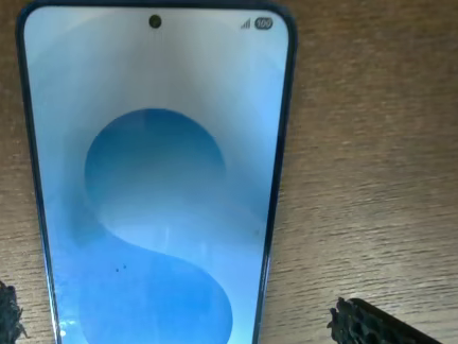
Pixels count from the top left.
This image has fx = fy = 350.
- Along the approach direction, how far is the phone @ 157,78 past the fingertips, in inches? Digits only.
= 1.3
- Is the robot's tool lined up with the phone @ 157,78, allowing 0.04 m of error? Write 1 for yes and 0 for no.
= 0
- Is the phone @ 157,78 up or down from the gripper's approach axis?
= up
